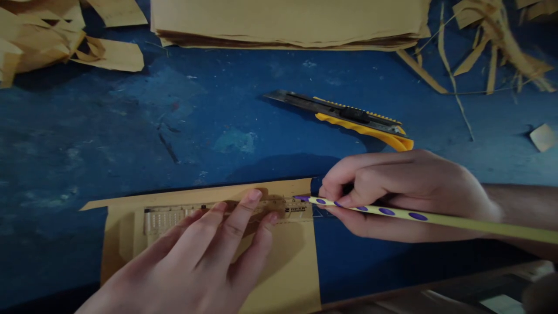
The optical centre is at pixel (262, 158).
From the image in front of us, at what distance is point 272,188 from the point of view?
14.4 cm

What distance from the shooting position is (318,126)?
153mm

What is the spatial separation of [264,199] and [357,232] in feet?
0.27

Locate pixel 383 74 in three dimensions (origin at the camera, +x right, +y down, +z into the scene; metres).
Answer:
(0.144, -0.133, 0.165)

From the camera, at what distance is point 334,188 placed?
11.3 centimetres

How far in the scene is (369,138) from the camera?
0.16m

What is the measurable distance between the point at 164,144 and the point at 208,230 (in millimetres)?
111

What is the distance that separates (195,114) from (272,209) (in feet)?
0.49

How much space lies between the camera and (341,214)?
0.367ft

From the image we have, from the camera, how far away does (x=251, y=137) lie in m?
0.15

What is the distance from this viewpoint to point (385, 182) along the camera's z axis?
0.08 metres

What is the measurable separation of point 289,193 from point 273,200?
0.065ft

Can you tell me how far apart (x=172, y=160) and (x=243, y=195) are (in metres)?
0.08

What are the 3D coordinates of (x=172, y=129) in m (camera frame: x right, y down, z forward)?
(-0.091, -0.038, 0.138)

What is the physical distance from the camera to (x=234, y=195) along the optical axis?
139 mm

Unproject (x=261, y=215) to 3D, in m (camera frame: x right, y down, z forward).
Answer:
(-0.001, 0.077, 0.142)

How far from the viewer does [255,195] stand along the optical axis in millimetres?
134
